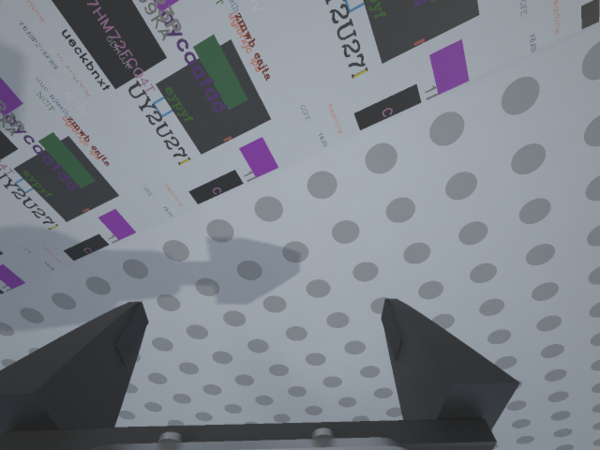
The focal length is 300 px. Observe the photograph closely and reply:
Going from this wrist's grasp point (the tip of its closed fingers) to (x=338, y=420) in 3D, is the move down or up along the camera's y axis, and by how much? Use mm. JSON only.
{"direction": "down", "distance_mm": 117}

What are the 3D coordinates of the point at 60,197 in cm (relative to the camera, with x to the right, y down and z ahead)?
(-11.0, -1.3, 13.7)

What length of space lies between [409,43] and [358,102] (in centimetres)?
2.5

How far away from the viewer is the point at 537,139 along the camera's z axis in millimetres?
120

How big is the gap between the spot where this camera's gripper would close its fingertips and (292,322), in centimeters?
6.6

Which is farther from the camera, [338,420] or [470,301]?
[338,420]

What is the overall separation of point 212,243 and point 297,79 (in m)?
0.085

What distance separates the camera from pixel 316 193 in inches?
5.27

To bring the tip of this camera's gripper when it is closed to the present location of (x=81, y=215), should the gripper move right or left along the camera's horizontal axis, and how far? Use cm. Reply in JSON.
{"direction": "left", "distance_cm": 9.0}

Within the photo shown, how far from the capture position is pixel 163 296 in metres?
0.168

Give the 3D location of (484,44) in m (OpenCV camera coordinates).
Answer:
(0.064, -0.062, 0.104)

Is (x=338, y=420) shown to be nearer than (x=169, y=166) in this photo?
No

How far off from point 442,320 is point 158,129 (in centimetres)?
17.5

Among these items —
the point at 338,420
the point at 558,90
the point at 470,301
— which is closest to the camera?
the point at 558,90

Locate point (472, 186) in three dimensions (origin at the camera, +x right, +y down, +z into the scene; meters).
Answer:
(0.075, -0.017, 0.131)

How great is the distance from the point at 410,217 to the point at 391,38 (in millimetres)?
73

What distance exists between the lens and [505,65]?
0.351ft

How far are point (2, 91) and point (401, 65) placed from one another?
0.494ft

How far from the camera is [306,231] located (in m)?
0.144

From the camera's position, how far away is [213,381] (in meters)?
0.208

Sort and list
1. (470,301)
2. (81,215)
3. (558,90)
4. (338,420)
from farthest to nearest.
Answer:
(338,420)
(470,301)
(81,215)
(558,90)

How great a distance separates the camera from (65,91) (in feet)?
0.375

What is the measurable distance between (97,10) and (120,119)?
3.5 cm

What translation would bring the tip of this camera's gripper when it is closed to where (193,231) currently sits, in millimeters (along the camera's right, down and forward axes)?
(-38, -30, 30)

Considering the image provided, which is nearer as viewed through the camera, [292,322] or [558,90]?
[558,90]

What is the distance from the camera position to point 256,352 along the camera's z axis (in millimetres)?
191

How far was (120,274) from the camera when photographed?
0.160m
